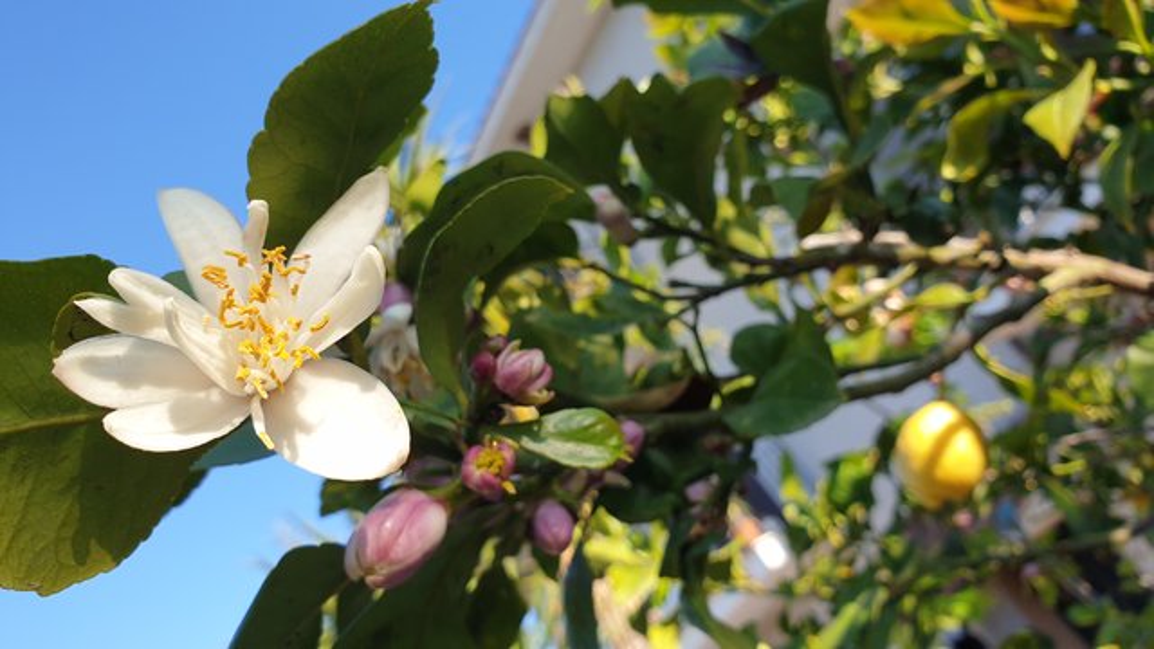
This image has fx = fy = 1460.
> How far does the flower center near <264, 316> lie from the point of view of this shot?
21.1 cm
> Please report the distance between the lens and the flower petal near <127, 372>.
19.7 cm
> Estimate the distance from the camera to the white lemon blossom near <249, 339>.
20.6 cm
> Give the depth of the spot at <264, 296> relative to the camera.
20.8 cm
> Next, the distance between the flower petal near <127, 372> and the flower center near <264, 316>.
2.2 cm
> Camera distance of the spot at <244, 309>?
20.7 cm
> Compute the depth of the spot at <82, 307> in camera coordinates.
19.4 cm
